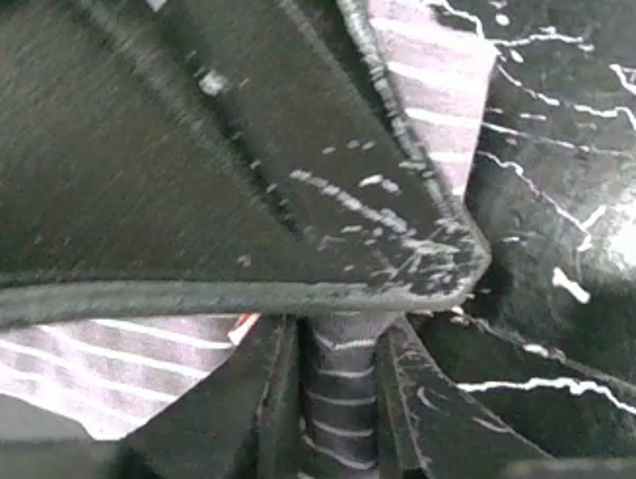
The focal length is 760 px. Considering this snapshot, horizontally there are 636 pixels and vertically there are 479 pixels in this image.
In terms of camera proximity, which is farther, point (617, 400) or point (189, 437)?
point (617, 400)

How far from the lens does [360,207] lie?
10.5 centimetres

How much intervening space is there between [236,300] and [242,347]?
29 mm

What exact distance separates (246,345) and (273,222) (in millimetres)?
33

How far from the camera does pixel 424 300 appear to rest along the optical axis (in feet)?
0.376

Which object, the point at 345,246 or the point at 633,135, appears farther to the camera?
the point at 633,135

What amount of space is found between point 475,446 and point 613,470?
49mm

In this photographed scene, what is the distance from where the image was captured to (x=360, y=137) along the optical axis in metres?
0.104

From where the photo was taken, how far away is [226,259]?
94 mm

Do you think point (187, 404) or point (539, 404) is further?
point (539, 404)

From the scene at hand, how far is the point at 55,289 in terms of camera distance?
80 millimetres

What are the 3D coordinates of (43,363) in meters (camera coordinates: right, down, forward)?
(-0.066, 0.030, 0.186)

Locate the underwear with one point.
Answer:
(341,411)

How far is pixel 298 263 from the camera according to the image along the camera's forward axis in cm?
10.0

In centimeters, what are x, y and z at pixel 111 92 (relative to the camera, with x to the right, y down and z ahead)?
(-2.2, -1.6, 8.4)

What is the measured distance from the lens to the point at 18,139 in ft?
0.258

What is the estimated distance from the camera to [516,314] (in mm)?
151
